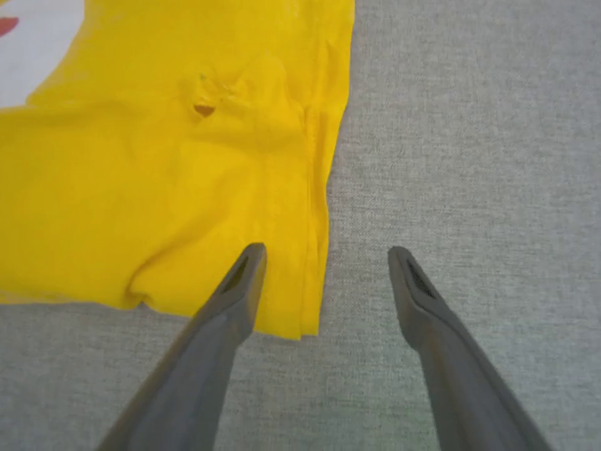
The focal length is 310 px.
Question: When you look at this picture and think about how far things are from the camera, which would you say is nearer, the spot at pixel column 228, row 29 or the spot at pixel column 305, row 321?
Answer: the spot at pixel column 305, row 321

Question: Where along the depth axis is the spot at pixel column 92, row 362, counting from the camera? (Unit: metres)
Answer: 0.119 meters

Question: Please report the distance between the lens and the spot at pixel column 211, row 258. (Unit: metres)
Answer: 0.115 meters

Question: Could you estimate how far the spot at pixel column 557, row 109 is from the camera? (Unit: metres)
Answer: 0.131 meters

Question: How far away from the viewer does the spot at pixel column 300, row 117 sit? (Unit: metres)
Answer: 0.129 meters

